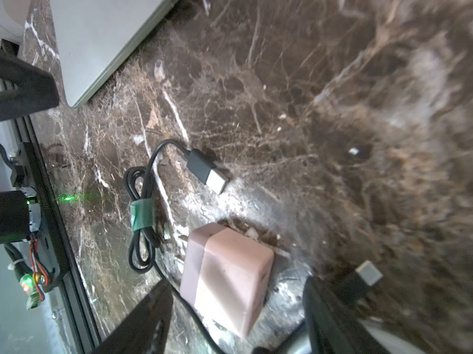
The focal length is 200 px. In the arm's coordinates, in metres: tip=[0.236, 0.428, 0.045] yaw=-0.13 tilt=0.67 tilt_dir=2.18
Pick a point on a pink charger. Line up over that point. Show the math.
Pink charger: at (226, 270)
Going straight down, the gripper lands at: (242, 286)
Gap right in the picture ≈ -0.008 m
Gap up in the picture ≈ 0.005 m
Picture right, in the arm's axes = (cos(yaw), sin(yaw)) = (cos(-0.13), sin(-0.13)) = (0.992, -0.130)
Picture up, in the arm's axes = (-sin(yaw), cos(yaw)) = (0.130, 0.992)
Move = gap right × picture right + gap up × picture up = -0.008 × (0.992, -0.130) + 0.005 × (0.130, 0.992) = (-0.007, 0.006) m
Goal = tip + move = (0.236, 0.428) + (-0.007, 0.006) = (0.229, 0.434) m
Length of the move = √((-0.007)² + 0.006²) = 0.009 m
Lined up already (within 0.02 m)? 0.009 < 0.02, so yes
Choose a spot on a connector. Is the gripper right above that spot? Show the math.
Connector: at (201, 166)
Going straight down, the gripper lands at: (242, 286)
Gap right in the picture ≈ -0.039 m
Gap up in the picture ≈ 0.056 m
Picture right, in the arm's axes = (cos(yaw), sin(yaw)) = (cos(-0.13), sin(-0.13)) = (0.992, -0.130)
Picture up, in the arm's axes = (-sin(yaw), cos(yaw)) = (0.130, 0.992)
Move = gap right × picture right + gap up × picture up = -0.039 × (0.992, -0.130) + 0.056 × (0.130, 0.992) = (-0.031, 0.061) m
Goal = tip + move = (0.236, 0.428) + (-0.031, 0.061) = (0.205, 0.489) m
Length of the move = √((-0.031)² + 0.061²) = 0.068 m
Lined up (within 0.02 m)? 0.068 ≥ 0.02, so no
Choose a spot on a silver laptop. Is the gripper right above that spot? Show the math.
Silver laptop: at (100, 28)
Going straight down, the gripper lands at: (242, 286)
Gap right in the picture ≈ -0.148 m
Gap up in the picture ≈ 0.172 m
Picture right, in the arm's axes = (cos(yaw), sin(yaw)) = (cos(-0.13), sin(-0.13)) = (0.992, -0.130)
Picture up, in the arm's axes = (-sin(yaw), cos(yaw)) = (0.130, 0.992)
Move = gap right × picture right + gap up × picture up = -0.148 × (0.992, -0.130) + 0.172 × (0.130, 0.992) = (-0.124, 0.190) m
Goal = tip + move = (0.236, 0.428) + (-0.124, 0.190) = (0.112, 0.618) m
Length of the move = √((-0.124)² + 0.190²) = 0.227 m
Lined up (within 0.02 m)? 0.227 ≥ 0.02, so no
